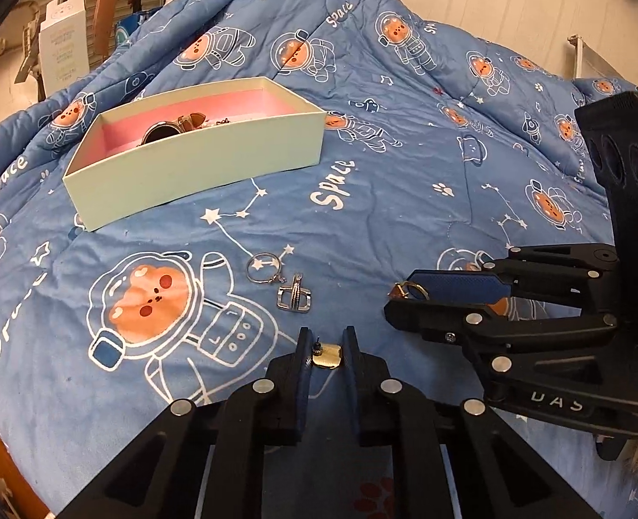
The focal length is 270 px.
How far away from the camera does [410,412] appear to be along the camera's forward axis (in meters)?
0.06

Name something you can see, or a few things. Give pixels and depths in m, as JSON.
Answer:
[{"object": "small gold stud earring", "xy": [327, 359], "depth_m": 0.112}, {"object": "blue quilt", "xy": [418, 215], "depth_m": 0.196}, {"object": "mint box", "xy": [197, 175], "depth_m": 0.172}]

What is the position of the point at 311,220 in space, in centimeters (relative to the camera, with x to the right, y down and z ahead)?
(-0.5, -2.5, 17.3)

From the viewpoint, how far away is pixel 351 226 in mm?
174

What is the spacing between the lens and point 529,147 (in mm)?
390

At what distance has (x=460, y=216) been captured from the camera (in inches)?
8.20

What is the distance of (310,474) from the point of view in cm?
7.7

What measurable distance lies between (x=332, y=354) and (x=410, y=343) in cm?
4.1

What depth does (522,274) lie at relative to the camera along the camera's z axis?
11.5 cm

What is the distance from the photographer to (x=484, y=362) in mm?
79

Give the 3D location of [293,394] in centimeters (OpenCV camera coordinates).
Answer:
(-0.8, 4.2, 7.7)

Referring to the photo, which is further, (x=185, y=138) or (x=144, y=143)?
(x=144, y=143)

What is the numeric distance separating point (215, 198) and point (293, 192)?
56mm

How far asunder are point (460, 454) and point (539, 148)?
1.972ft

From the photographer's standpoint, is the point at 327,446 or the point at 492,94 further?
the point at 492,94

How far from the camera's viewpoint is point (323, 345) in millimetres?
116

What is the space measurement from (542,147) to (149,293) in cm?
65.1

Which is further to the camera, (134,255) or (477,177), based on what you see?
(477,177)
